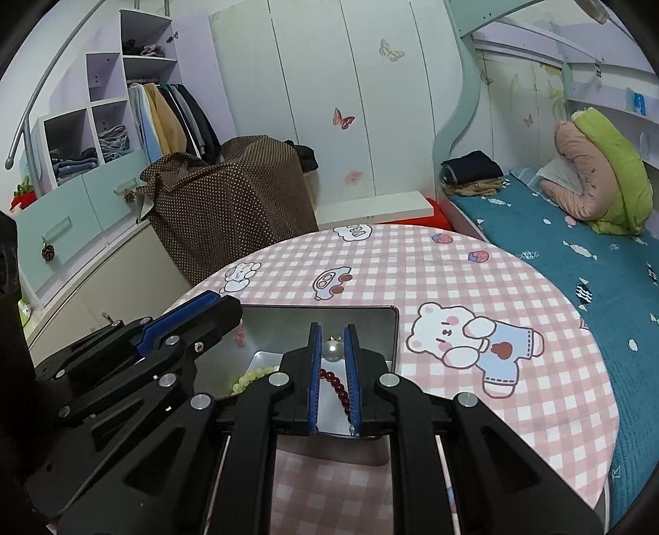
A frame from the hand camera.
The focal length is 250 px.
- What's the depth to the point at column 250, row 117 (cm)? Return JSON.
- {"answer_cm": 125.3}
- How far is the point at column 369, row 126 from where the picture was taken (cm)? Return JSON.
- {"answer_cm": 125.4}
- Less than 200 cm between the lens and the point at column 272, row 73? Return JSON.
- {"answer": true}
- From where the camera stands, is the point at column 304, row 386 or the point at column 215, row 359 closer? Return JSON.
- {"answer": "point at column 304, row 386"}
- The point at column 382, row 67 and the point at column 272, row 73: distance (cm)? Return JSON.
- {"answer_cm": 61.1}
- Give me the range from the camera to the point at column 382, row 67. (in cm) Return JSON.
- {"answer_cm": 104.6}
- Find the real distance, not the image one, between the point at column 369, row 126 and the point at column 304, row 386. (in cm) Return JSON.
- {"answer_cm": 145.9}
